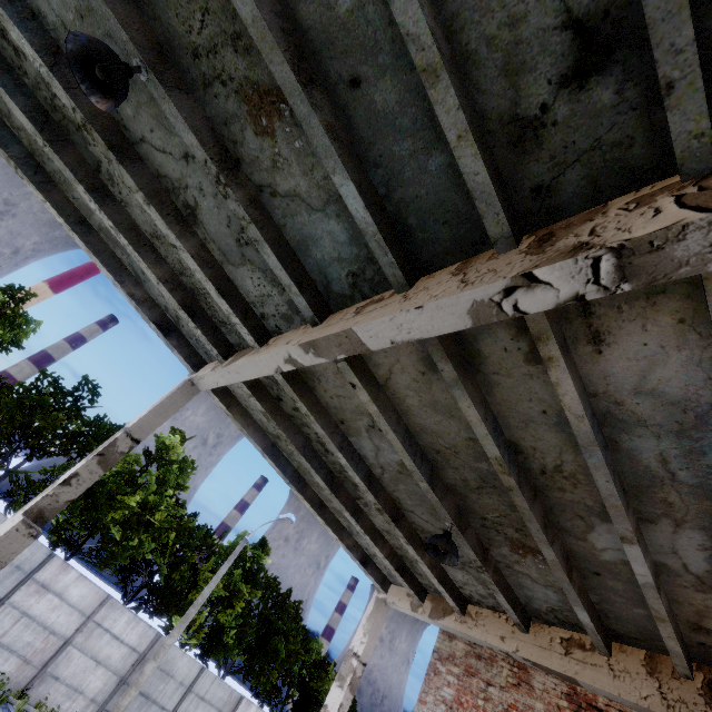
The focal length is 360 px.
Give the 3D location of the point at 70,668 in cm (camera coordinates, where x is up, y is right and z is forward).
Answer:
(-1240, -1133, 1414)

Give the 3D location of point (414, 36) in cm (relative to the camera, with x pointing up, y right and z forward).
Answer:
(206, 38, 230)

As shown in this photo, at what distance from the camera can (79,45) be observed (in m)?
2.98

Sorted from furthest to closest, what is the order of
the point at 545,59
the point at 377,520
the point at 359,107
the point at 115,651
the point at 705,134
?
1. the point at 115,651
2. the point at 377,520
3. the point at 359,107
4. the point at 545,59
5. the point at 705,134

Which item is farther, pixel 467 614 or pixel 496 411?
pixel 467 614

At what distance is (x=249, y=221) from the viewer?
3.79 meters

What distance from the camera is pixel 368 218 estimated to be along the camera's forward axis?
3164mm

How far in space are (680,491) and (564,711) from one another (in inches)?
206

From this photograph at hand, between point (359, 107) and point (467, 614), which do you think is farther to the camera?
point (467, 614)

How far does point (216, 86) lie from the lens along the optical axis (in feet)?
11.1

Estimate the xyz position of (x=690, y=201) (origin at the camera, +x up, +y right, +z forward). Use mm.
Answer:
(830, 1800, 1917)

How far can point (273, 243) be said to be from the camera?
392 cm

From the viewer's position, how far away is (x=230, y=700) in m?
17.9

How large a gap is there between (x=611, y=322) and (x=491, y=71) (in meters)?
2.17

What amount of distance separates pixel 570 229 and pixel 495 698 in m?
8.52

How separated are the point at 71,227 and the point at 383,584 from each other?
9.59 metres

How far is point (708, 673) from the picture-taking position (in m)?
5.11

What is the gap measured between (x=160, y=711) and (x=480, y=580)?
18.4 m

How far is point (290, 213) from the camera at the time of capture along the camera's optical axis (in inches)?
151

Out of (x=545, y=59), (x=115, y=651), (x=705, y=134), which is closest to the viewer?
(x=705, y=134)

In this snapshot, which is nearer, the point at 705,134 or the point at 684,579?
the point at 705,134

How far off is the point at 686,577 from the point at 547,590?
2.13 metres

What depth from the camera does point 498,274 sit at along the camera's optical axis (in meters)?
2.53
